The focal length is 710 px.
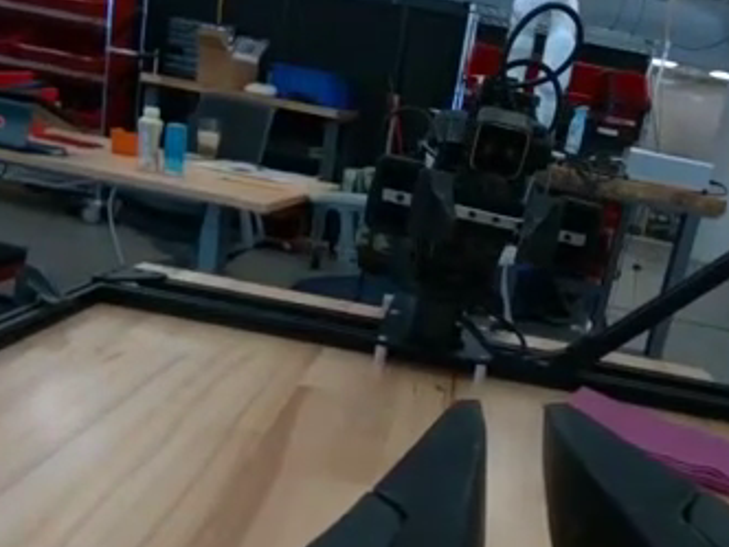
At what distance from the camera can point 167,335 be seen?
732 mm

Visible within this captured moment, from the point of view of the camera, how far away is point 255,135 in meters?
3.123

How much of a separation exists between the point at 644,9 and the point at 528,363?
446.8 cm

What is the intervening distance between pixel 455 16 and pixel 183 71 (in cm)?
155.8

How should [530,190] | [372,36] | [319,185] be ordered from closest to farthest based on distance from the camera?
[530,190] < [319,185] < [372,36]

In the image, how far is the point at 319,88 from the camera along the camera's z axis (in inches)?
154.30

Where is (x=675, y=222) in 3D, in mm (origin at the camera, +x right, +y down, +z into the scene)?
(1179, -194, 2600)

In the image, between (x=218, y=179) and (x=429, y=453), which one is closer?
(x=429, y=453)

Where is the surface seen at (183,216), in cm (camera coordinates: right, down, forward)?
(-79.8, -24.9, 331.8)

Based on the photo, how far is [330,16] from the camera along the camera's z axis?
4205mm

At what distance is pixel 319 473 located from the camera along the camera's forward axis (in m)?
0.503

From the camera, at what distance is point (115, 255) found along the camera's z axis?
3.375 meters

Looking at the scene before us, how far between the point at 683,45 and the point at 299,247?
9.198 ft

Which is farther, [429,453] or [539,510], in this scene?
[539,510]

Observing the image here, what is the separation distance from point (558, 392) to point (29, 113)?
6.408 feet

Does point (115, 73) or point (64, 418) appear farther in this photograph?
point (115, 73)

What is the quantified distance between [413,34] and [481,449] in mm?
4340

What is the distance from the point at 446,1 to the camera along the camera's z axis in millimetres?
4190

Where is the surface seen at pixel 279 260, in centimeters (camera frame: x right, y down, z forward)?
(-41.9, -6.1, 370.7)

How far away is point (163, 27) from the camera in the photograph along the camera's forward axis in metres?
4.384

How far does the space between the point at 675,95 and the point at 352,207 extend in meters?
2.901

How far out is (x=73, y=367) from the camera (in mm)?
624

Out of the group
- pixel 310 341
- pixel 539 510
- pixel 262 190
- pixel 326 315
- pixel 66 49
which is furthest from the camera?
pixel 66 49
